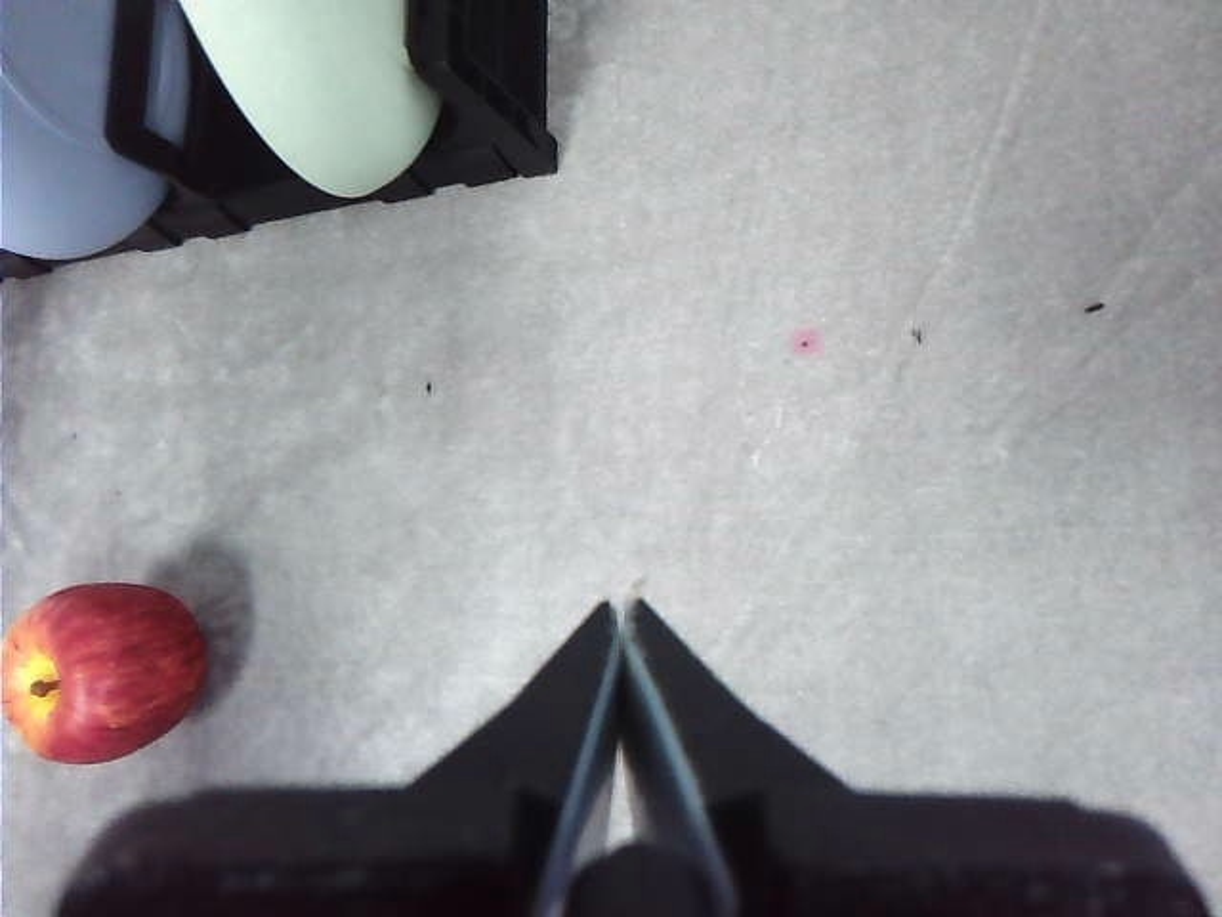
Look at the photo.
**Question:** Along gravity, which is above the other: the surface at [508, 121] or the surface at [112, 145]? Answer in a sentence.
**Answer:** It's the surface at [112, 145].

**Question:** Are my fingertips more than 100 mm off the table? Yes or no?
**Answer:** Yes

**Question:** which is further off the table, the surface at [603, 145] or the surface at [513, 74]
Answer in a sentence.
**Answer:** It's the surface at [513, 74].

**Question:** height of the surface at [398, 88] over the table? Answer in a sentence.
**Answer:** Its height is 80 mm.

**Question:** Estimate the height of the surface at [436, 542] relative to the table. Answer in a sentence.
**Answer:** Its height is 0 mm.

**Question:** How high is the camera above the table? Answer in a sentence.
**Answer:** It's 301 mm up.

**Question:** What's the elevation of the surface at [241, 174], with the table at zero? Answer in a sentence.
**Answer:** Its height is 17 mm.

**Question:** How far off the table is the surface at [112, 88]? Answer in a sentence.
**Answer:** Its height is 76 mm.

